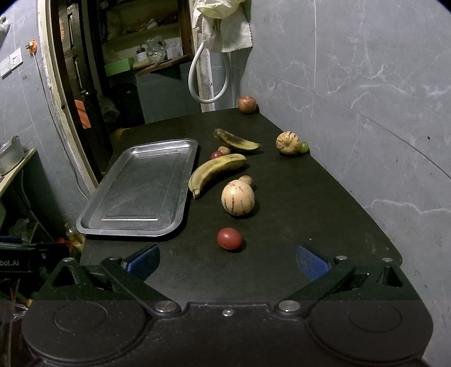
quick check: the small striped melon or the apple closer to cam?

small striped melon

How wide is the red tomato, for grasping purposes? Measure in cm. Number only.

3.2

whats closer to the camera the dark banana at pixel column 236, row 140 or the yellow banana at pixel column 216, row 171

yellow banana

I need to know which of the empty steel tray and the hose is farther from the camera.

hose

How far does the camera sit from the red tomato? Measure in cm. Number only.

25.2

